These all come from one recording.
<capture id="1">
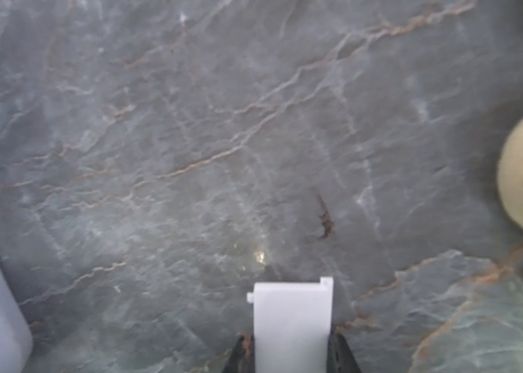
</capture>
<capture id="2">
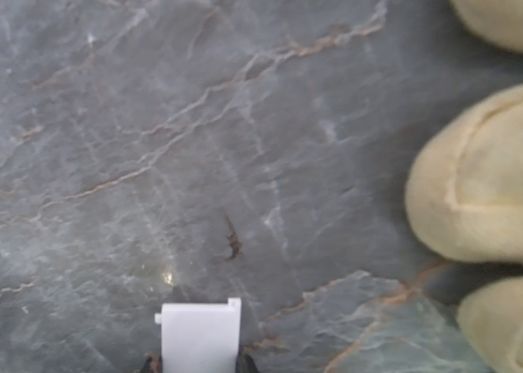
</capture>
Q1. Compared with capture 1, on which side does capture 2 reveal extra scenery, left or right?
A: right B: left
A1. A: right

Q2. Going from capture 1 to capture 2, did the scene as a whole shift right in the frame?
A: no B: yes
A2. A: no

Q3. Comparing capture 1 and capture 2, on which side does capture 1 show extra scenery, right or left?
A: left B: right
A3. A: left

